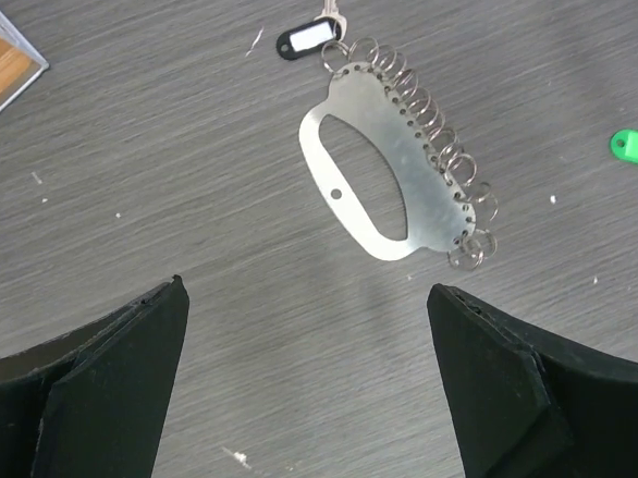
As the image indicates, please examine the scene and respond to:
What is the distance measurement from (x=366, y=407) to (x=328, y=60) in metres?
0.245

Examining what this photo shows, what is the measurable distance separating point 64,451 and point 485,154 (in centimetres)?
29.5

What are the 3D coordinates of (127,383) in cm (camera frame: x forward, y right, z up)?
(10.0, -4.5, -3.4)

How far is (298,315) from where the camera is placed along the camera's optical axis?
292mm

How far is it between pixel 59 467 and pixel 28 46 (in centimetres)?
33.8

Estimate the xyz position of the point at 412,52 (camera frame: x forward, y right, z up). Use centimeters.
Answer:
(30.9, 6.7, 13.5)

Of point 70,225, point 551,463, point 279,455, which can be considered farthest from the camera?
point 70,225

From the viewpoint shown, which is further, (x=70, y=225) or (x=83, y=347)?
(x=70, y=225)

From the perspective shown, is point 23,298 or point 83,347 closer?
point 83,347

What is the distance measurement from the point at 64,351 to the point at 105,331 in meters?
0.011

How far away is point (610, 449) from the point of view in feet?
0.204

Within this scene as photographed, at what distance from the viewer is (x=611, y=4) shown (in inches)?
12.18

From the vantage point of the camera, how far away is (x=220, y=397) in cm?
28.9

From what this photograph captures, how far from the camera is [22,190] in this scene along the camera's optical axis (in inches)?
12.12

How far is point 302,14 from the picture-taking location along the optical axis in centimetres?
31.5

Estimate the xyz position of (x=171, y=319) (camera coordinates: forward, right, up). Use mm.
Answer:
(132, -46, -25)

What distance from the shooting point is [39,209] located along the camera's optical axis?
306mm

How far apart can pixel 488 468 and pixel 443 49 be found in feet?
0.942

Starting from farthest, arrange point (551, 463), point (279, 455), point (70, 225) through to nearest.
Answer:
point (70, 225) > point (279, 455) > point (551, 463)

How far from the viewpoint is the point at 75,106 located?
0.313 meters

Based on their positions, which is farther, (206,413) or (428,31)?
(428,31)

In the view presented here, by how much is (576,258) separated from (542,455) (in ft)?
0.829

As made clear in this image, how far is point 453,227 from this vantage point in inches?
11.57
